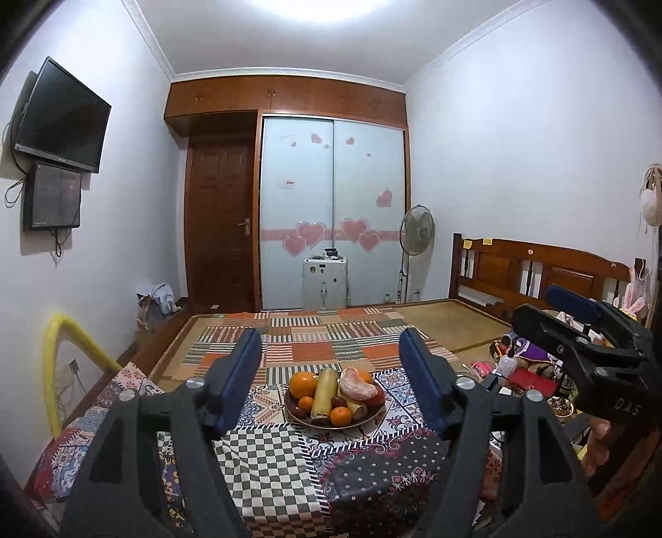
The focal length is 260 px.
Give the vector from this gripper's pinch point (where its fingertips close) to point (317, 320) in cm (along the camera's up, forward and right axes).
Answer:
(-27.6, 133.0, -8.1)

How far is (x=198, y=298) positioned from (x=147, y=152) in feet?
5.926

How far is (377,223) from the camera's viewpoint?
8.218ft

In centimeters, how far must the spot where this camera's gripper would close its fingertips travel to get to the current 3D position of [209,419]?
8.2

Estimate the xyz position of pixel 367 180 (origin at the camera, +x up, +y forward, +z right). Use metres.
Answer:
(0.858, 2.426, 0.361)

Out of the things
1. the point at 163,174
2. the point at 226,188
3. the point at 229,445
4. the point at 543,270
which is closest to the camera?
the point at 229,445

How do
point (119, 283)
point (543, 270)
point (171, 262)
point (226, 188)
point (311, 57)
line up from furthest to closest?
point (226, 188) → point (171, 262) → point (311, 57) → point (119, 283) → point (543, 270)

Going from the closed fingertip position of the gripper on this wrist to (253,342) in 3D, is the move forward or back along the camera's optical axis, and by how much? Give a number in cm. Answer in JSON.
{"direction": "back", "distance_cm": 2.7}

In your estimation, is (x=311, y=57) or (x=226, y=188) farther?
(x=226, y=188)

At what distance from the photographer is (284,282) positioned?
2.401 metres

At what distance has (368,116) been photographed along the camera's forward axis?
2308mm

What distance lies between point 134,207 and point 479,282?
2704 mm

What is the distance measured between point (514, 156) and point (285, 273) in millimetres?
2132

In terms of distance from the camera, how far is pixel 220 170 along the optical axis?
8.658ft

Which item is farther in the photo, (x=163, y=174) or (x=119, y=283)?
(x=163, y=174)

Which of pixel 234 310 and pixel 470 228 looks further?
pixel 234 310

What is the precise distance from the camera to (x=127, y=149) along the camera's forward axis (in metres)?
1.305

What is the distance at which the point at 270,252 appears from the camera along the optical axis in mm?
2341

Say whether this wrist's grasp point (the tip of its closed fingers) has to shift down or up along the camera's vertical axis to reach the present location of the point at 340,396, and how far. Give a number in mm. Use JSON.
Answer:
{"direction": "down", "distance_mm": 205}

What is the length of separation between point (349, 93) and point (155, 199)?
7.349ft

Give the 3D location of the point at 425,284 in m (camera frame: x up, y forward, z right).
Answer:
(-0.172, 2.332, 0.909)

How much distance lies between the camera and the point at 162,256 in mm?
2208

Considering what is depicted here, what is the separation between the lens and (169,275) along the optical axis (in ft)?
7.819

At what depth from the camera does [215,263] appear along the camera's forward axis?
2.783m

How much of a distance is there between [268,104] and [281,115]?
0.597ft

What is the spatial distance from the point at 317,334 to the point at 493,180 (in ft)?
4.902

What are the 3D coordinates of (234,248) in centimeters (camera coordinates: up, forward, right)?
(21.1, 280.4, -112.2)
